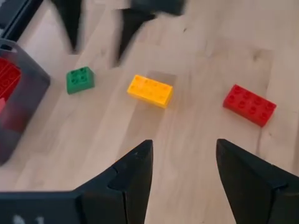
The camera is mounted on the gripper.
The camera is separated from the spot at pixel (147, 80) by 313 millimeters.
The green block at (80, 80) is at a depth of 342 millimeters.
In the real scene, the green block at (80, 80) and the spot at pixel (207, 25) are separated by 236 millimeters, point to point.
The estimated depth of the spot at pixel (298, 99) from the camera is 271 millimeters.
